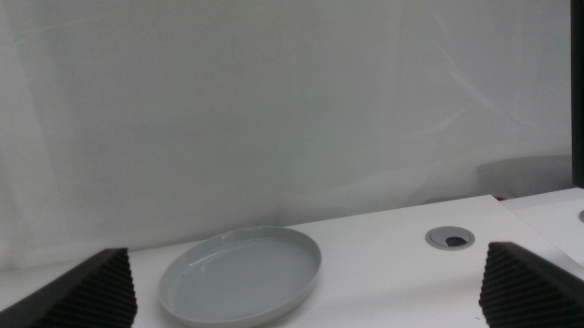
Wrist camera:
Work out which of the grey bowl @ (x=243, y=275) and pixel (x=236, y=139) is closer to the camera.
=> grey bowl @ (x=243, y=275)
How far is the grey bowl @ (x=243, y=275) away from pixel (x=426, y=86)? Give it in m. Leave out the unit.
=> 0.362
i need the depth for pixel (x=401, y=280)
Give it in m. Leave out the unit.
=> 0.458
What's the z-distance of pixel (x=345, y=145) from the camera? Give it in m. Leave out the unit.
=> 0.614
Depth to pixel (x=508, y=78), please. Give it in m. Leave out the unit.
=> 0.622
